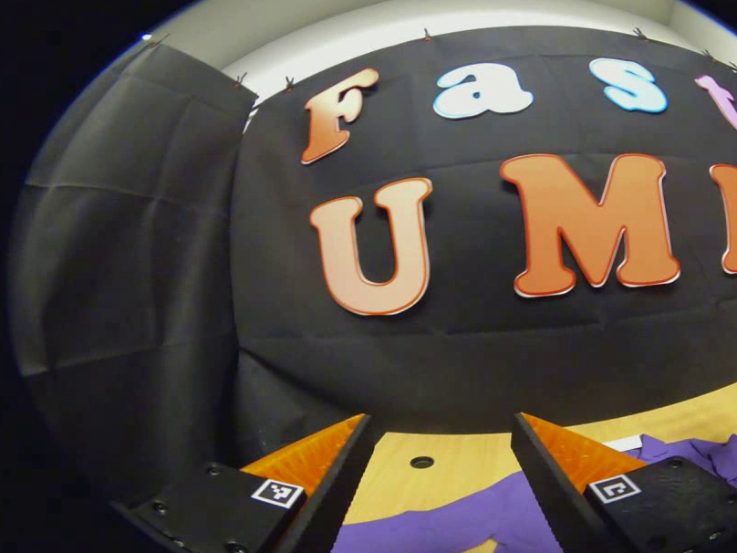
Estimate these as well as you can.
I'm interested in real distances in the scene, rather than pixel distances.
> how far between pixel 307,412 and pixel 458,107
~106.6 cm
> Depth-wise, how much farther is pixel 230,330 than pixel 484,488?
44.7 cm farther.
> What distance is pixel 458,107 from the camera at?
59.0 cm or so.
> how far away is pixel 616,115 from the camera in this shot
It's 38.4 cm away.
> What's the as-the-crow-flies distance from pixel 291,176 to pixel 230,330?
Roughly 55.9 cm.
